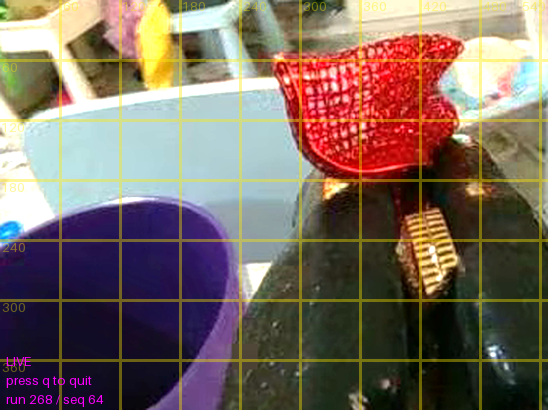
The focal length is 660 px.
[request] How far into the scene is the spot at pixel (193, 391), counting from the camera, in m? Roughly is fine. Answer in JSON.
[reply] {"answer_m": 0.43}
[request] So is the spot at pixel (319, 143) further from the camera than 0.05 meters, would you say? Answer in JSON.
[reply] {"answer": true}
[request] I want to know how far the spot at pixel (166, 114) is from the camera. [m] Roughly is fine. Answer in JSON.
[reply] {"answer_m": 0.65}
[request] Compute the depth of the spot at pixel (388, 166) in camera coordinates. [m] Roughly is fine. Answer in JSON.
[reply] {"answer_m": 0.08}
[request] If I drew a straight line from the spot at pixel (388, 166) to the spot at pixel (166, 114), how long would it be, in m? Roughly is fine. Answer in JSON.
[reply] {"answer_m": 0.59}
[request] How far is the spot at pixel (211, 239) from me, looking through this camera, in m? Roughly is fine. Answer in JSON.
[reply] {"answer_m": 0.55}
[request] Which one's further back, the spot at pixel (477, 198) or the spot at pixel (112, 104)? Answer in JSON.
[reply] {"answer": "spot at pixel (112, 104)"}
